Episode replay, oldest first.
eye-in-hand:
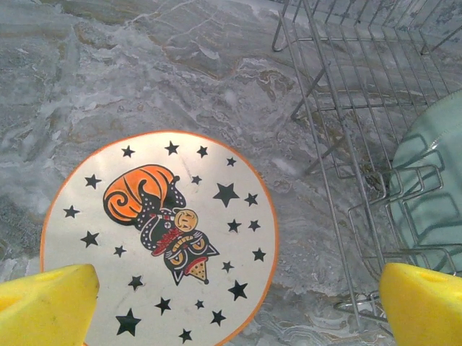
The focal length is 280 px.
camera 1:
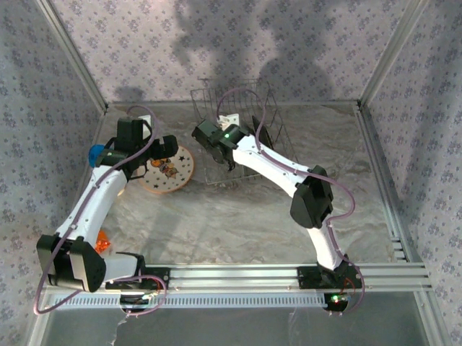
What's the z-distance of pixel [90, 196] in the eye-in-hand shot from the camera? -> 10.7 in
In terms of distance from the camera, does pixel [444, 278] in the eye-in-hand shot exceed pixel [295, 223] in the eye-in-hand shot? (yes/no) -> no
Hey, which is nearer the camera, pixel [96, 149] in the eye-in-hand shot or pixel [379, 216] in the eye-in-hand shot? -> pixel [96, 149] in the eye-in-hand shot
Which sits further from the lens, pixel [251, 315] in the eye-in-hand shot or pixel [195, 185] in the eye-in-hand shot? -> pixel [195, 185] in the eye-in-hand shot
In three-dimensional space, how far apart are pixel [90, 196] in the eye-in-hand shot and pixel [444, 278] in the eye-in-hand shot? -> 10.9 in
